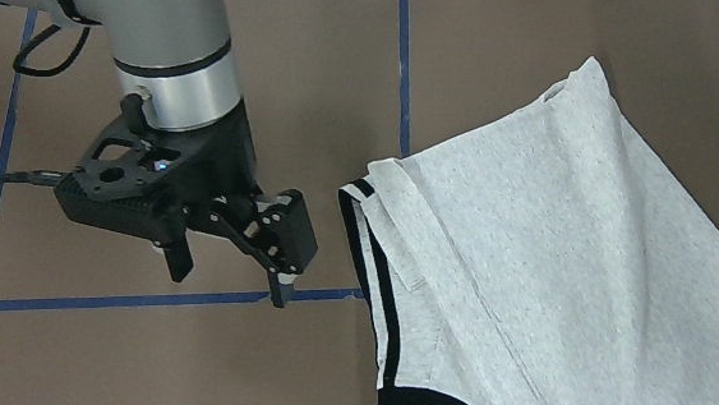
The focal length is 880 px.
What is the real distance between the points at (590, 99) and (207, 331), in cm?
42.9
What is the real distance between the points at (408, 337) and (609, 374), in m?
0.188
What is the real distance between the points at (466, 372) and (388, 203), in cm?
17.6
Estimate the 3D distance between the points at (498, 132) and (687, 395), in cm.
30.9
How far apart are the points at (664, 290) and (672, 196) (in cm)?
9.8
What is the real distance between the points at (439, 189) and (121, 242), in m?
0.308
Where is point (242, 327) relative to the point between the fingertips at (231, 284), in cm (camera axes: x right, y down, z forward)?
-1.9, 5.3, 10.6
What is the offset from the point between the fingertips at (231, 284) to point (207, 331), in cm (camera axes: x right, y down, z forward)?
-5.1, 5.6, 10.5
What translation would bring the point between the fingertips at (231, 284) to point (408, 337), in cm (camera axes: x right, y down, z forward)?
13.4, 6.1, 10.1
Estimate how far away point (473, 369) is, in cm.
79.5
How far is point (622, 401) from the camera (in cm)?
78.7
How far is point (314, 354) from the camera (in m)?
0.809
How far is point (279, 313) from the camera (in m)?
0.818
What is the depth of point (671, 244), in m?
0.857
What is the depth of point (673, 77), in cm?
94.9
